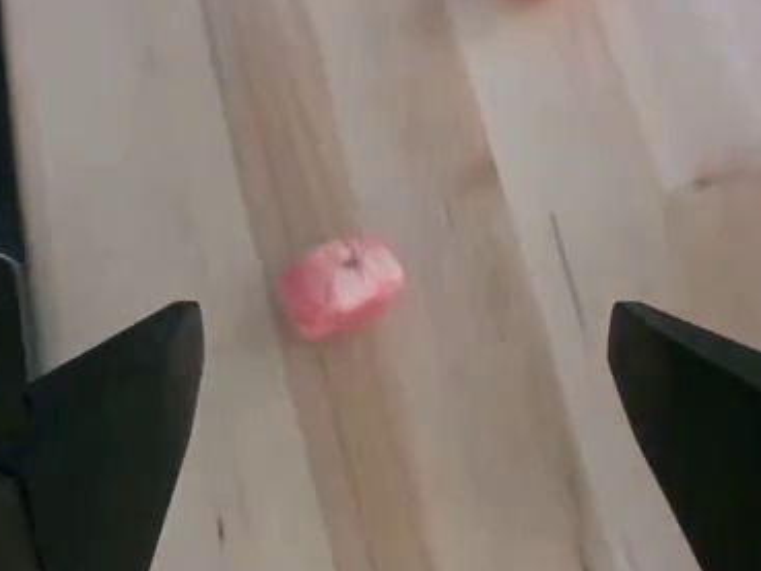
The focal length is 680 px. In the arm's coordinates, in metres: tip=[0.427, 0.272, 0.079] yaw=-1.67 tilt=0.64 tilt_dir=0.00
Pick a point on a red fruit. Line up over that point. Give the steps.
Red fruit: pixel (339, 287)
Where the gripper would land: (419, 364)
Error right in the image ~ -0.020 m
Error up in the image ~ 0.018 m
Image right, in the arm's axes = (cos(yaw), sin(yaw)) = (cos(-1.67), sin(-1.67)) = (-0.099, -0.995)
Image up, in the arm's axes = (-sin(yaw), cos(yaw)) = (0.995, -0.099)
Move = error right * image right + error up * image up = -0.020 * (-0.099, -0.995) + 0.018 * (0.995, -0.099) = (0.020, 0.018) m
Target = tip + move = (0.427, 0.272) + (0.020, 0.018) = (0.447, 0.290) m
Distance to move = sqrt(0.020**2 + 0.018**2) = 0.027 m
Already lined up (within 0.02 m)? 0.027 >= 0.02, so no
